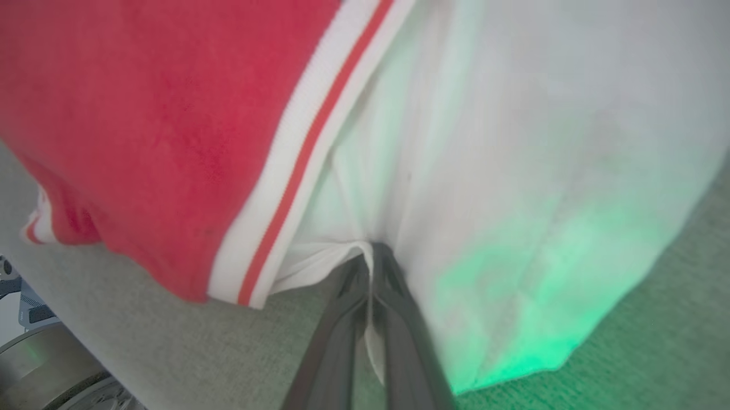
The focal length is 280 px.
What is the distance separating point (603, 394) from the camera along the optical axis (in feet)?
0.28

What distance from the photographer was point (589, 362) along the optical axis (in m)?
0.09

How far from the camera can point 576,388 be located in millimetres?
86

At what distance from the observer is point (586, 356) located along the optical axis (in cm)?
8.8

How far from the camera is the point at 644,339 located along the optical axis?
82mm

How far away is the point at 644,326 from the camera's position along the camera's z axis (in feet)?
0.27

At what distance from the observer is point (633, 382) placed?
0.08 m
